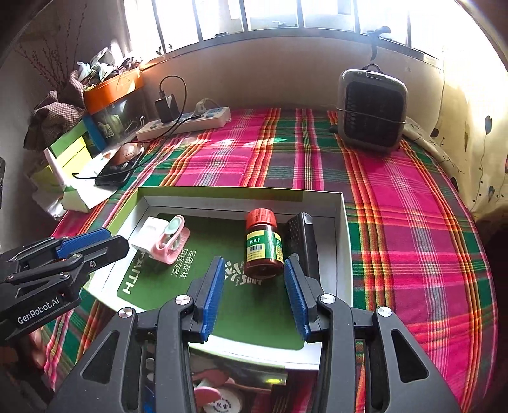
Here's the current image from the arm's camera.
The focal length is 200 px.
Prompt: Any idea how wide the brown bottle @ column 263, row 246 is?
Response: 2.8 cm

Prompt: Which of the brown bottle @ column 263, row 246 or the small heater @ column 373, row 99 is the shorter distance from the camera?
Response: the brown bottle

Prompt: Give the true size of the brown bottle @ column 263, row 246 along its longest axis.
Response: 6.0 cm

